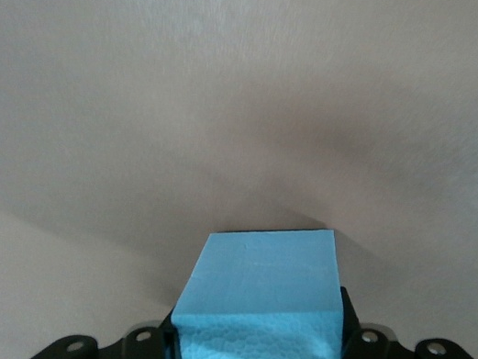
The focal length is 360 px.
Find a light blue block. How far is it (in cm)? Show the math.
Location: (259, 312)
Endpoints: (172, 317), (342, 312)
Size in the image = sqrt((342 - 172)**2 + (317 - 312)**2) = 170 px
Actual size ~ 5.9 cm
Distance from the camera = focal length * actual size / size in the image = 360 * 5.9 / 170 = 12.5 cm
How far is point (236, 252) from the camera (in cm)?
15.6
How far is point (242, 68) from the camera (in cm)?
15.4
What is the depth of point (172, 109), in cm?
16.1
